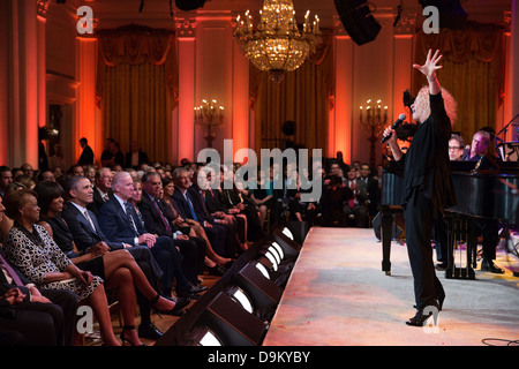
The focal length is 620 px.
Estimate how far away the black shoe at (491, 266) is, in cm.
542.2
